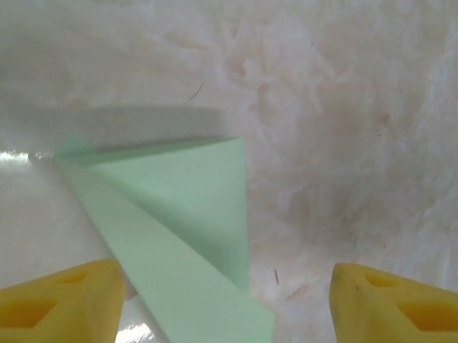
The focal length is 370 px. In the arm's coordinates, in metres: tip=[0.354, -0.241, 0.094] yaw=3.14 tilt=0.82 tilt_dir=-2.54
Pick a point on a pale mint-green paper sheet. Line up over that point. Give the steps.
Pale mint-green paper sheet: at (165, 204)
Going straight down, the gripper lands at: (102, 222)
Error right in the image: about 0.009 m
Error up in the image: about 0.012 m
Image right, in the arm's axes = (cos(yaw), sin(yaw)) = (cos(3.14), sin(3.14)) = (-1.000, 0.002)
Image up, in the arm's axes = (-sin(yaw), cos(yaw)) = (-0.002, -1.000)
Move = error right * image right + error up * image up = 0.009 * (-1.000, 0.002) + 0.012 * (-0.002, -1.000) = (-0.009, -0.012) m
Goal = tip + move = (0.354, -0.241) + (-0.009, -0.012) = (0.345, -0.253) m
Distance to move = sqrt((-0.009)^2 + (-0.012)^2) = 0.015 m
Lined up already (within 0.02 m)? 0.015 < 0.02, so yes
